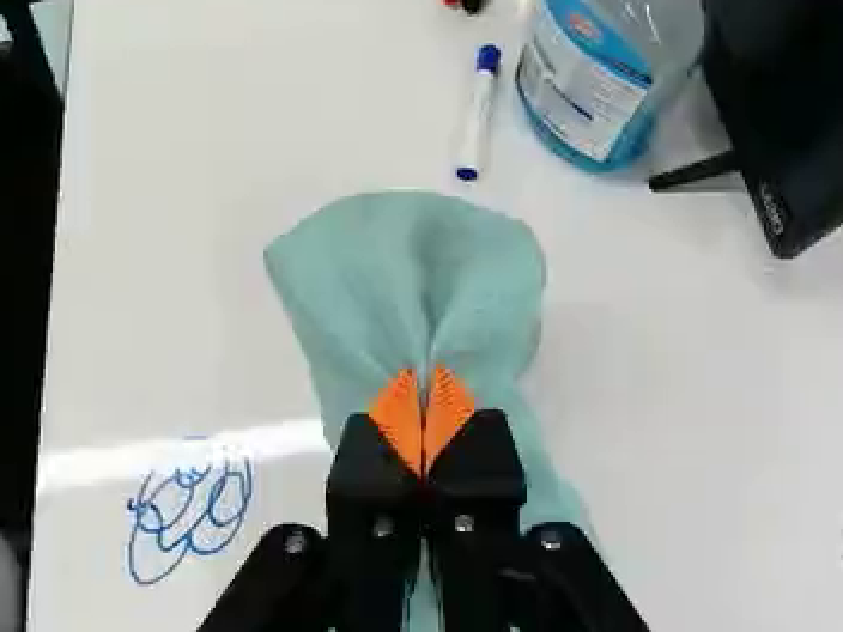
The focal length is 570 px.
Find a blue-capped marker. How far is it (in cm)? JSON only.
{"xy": [480, 104], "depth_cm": 42.9}
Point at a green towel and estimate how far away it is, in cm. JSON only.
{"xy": [353, 290], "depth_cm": 21.1}
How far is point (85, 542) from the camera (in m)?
0.33
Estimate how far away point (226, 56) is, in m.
0.46
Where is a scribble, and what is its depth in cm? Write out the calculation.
Pixel: (187, 511)
Edges: (129, 540), (252, 479)
Size in the image = sqrt((252 - 129)^2 + (540 - 479)^2) = 137 px
Physical size ≈ 7.5 cm
Distance = focal length * physical size / size in the image = 570 * 7.5 / 137 = 31.2 cm
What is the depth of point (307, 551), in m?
0.12
